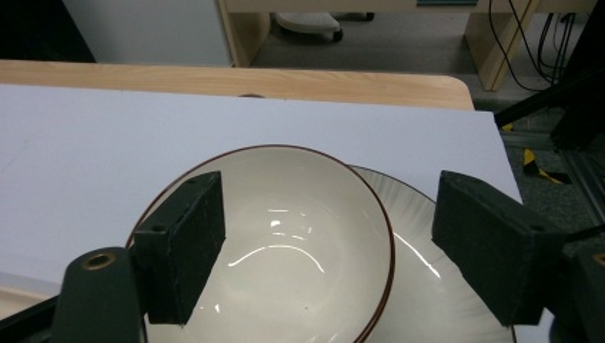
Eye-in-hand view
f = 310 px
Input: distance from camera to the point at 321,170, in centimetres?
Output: 16.1
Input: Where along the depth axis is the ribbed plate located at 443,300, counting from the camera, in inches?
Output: 6.6
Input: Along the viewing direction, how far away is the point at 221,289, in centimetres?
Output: 16.9
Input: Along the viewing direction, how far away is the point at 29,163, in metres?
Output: 0.286
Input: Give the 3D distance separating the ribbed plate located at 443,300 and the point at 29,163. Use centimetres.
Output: 35.9
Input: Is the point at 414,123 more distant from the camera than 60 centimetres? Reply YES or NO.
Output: NO
